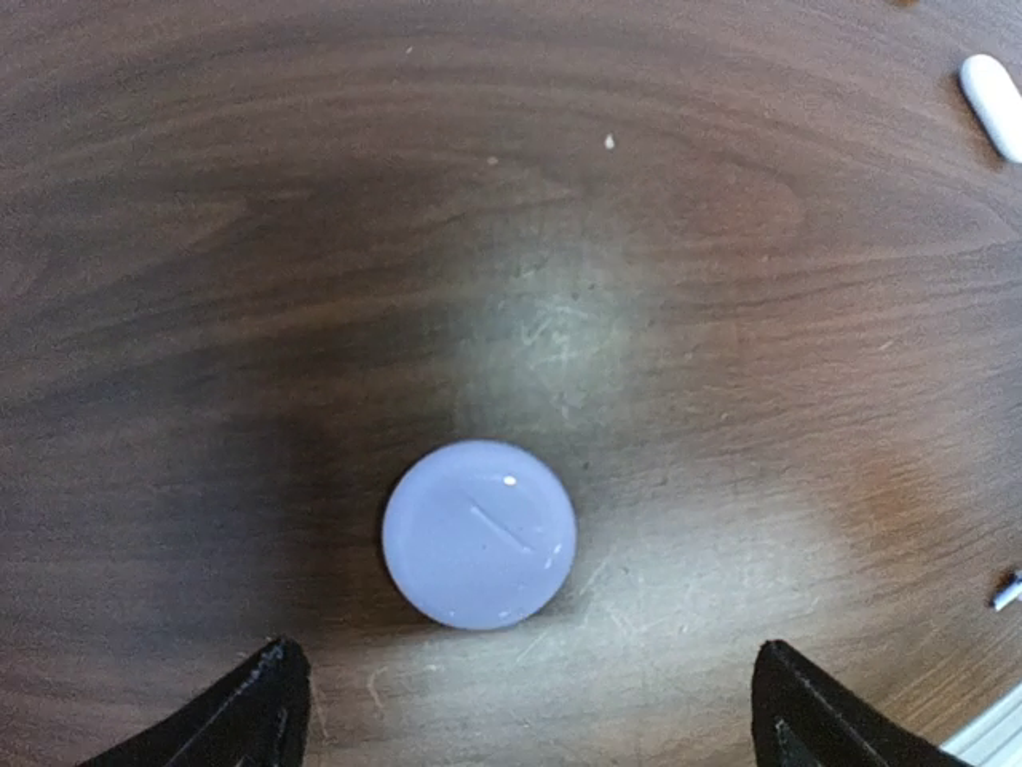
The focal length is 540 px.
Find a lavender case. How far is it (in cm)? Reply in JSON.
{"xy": [481, 536], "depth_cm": 12.7}
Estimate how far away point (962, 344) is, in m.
0.187
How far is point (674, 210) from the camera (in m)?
0.161
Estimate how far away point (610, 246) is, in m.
0.156
